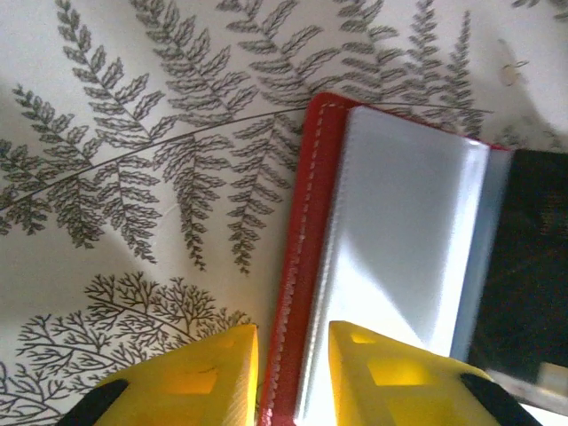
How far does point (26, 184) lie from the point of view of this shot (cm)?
approximately 7.6 cm
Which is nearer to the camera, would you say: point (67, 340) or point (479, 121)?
point (67, 340)
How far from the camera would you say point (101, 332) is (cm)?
approximately 8.5 cm
